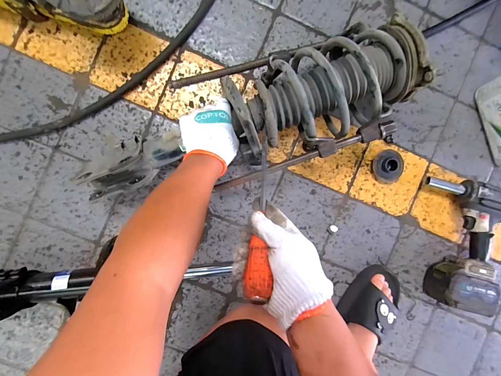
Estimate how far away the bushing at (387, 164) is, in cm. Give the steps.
Opposite edges: (387, 149), (387, 183)
Physical size parallel to the image plane ≈ 7.6 cm
Size in pixels = 183 - 149 = 34 px
Focal length ≈ 270 px
Distance = focal length × physical size / size in pixels = 270 × 7.6 / 34 = 60.4 cm
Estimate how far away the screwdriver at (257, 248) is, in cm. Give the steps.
Opposite edges: (265, 124), (264, 301)
Physical size parallel to the image plane ≈ 25.5 cm
Size in pixels = √((265 - 264)² + (301 - 124)²) = 177 px
Distance = focal length × physical size / size in pixels = 270 × 25.5 / 177 = 38.9 cm
